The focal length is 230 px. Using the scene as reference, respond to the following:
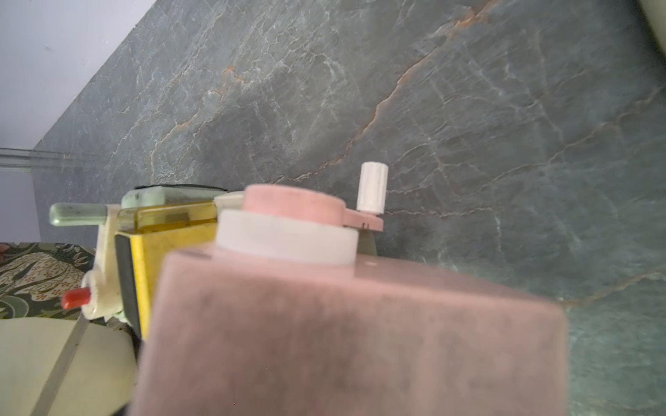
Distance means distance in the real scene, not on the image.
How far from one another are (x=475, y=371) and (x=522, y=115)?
4.04 inches

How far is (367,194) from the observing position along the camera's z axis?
113 millimetres

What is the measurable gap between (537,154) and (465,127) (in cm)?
3.1

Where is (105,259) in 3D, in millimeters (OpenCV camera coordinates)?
(-123, 28, 125)

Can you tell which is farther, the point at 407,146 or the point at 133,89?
the point at 133,89

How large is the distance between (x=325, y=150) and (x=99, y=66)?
33.6 centimetres

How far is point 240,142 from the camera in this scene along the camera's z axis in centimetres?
18.1

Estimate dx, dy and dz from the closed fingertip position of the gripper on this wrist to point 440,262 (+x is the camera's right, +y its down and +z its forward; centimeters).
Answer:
(5.5, -2.2, 2.6)

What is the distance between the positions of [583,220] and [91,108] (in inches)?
19.00

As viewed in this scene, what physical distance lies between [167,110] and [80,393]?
0.246 m

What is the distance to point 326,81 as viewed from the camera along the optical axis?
5.67 inches

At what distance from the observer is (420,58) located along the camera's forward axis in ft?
0.390

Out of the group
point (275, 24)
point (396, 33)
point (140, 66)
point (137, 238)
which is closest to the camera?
point (137, 238)

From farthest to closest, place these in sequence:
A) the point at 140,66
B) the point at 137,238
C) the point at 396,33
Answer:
the point at 140,66 > the point at 396,33 > the point at 137,238

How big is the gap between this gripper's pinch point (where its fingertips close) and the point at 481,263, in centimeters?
7.7

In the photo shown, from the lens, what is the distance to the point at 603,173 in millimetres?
92

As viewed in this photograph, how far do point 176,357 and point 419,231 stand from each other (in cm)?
11.2

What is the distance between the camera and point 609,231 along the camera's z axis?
0.092 m

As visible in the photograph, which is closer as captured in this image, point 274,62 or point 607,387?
point 607,387

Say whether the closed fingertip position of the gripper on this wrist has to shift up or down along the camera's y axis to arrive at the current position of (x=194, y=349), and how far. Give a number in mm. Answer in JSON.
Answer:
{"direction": "up", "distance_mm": 26}

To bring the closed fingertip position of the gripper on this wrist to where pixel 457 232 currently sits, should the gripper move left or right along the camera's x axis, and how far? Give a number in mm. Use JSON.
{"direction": "right", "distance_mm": 61}

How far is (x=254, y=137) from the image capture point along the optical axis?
0.174 meters

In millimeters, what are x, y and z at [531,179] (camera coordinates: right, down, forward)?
(86, -10, 102)

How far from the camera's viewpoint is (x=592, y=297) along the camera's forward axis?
0.096m

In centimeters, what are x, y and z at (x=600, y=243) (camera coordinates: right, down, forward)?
(10.7, 1.5, 9.3)

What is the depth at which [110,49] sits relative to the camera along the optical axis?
0.878 ft

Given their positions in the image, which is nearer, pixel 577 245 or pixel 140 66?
pixel 577 245
